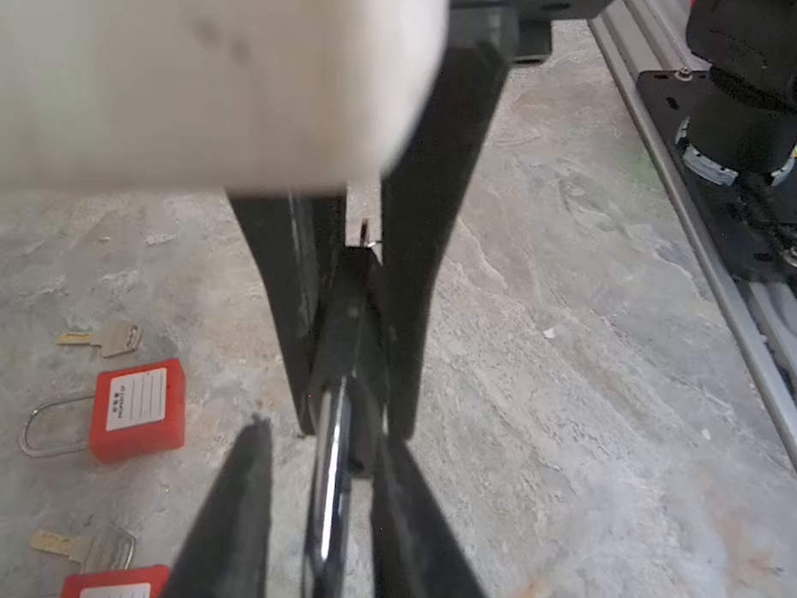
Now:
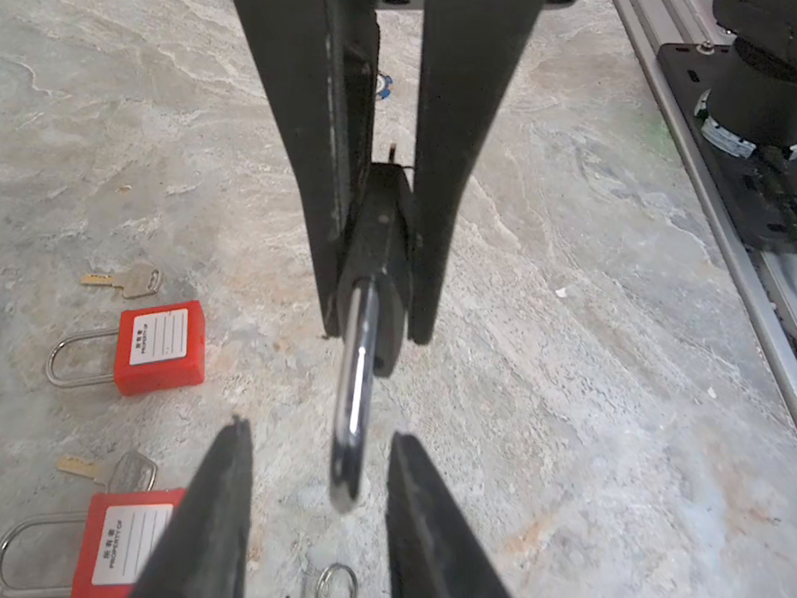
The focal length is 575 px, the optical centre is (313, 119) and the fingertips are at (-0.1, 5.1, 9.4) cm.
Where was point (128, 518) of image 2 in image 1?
out of view
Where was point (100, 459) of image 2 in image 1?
[76, 534]
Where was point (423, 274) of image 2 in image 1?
[399, 368]
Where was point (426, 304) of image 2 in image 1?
[404, 398]
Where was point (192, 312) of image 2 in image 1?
[171, 371]
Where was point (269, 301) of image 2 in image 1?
[252, 354]
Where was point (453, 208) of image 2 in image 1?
[427, 293]
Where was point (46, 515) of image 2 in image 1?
out of view
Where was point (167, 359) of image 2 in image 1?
[145, 423]
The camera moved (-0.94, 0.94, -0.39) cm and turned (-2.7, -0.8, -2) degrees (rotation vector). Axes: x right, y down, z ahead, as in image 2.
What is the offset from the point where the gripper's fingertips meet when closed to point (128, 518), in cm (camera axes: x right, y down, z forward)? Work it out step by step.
Same point in image 1: out of view, so can't triangulate
Estimated depth ~ 25.6 cm
Right of the camera ~ -8.2 cm
Down from the camera ~ 16.5 cm
From the fingertips = (right, down, depth) - fingertips = (-8.2, 16.5, 25.6) - (-0.1, 5.1, 9.4) = (-8.1, 11.4, 16.2) cm
Between the fingers? no
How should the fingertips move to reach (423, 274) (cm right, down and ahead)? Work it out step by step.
Same point in image 1: (399, 368)
Lens distortion: small, but non-square pixels can throw off triangulation
Estimated depth ~ 11.8 cm
Right of the camera ~ 2.3 cm
Down from the camera ~ 3.0 cm
From the fingertips = (right, down, depth) - fingertips = (2.3, 3.0, 11.8) - (-0.1, 5.1, 9.4) = (2.4, -2.1, 2.4) cm
Between the fingers? no
